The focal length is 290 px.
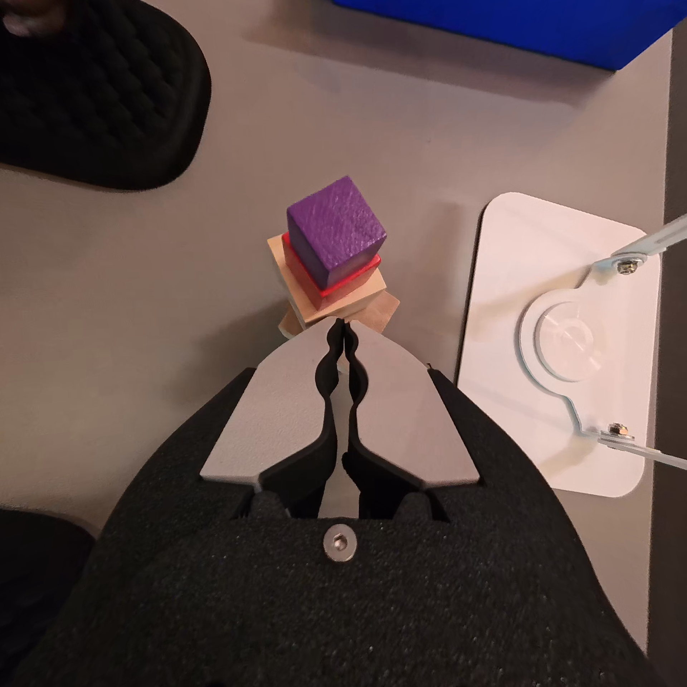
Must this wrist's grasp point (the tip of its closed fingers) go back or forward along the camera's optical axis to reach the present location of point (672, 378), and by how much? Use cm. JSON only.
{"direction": "forward", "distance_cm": 10.5}

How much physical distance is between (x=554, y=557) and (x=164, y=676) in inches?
2.45

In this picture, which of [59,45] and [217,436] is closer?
[217,436]

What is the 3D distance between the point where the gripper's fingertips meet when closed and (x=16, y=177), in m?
0.239

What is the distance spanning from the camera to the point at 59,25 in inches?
6.60

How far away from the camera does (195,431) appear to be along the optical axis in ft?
0.241

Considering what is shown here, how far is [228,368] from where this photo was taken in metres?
0.198

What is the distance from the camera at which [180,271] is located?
0.198m

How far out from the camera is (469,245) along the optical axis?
0.231 metres

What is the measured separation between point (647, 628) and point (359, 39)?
1.703ft

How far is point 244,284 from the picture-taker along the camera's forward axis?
0.204m

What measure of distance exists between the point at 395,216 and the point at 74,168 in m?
0.215

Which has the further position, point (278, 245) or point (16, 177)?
point (16, 177)

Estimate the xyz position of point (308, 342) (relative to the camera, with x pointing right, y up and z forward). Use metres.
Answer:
(-0.013, 0.000, 0.107)

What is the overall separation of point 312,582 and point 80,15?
320mm

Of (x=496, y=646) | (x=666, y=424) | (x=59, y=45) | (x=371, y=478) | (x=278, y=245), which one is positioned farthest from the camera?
(x=666, y=424)

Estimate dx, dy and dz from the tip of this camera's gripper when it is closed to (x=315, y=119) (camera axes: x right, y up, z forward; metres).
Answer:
(-0.022, 0.162, 0.077)

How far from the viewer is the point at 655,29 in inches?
8.95

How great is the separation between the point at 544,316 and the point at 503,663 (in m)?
0.237

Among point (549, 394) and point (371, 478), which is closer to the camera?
point (371, 478)

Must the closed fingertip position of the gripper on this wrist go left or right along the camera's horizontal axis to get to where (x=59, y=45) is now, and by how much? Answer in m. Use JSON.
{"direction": "left", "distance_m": 0.178}

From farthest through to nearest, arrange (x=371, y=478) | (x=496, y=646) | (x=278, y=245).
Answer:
1. (x=278, y=245)
2. (x=371, y=478)
3. (x=496, y=646)

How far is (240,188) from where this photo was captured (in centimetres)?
20.8

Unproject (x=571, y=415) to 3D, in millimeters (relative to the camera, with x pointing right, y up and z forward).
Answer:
(180, -57, 228)

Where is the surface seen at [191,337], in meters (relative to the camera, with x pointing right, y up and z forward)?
(-0.103, 0.004, 0.196)

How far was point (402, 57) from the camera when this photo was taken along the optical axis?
9.24 inches

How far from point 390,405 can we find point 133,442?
18.7cm
